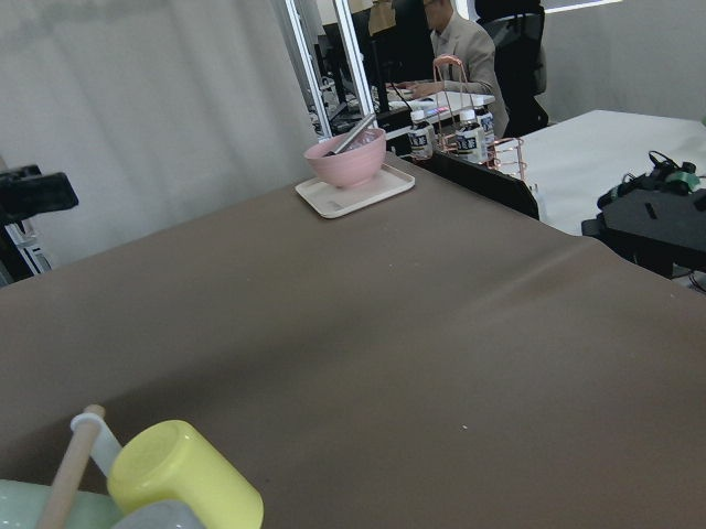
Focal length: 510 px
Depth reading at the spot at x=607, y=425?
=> Approximately 424 millimetres.
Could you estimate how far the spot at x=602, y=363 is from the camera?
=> Approximately 488 millimetres.
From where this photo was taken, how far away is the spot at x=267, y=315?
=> Approximately 760 millimetres.
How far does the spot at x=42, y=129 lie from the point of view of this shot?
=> Approximately 1709 millimetres.
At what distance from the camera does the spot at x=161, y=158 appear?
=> Approximately 1842 millimetres.
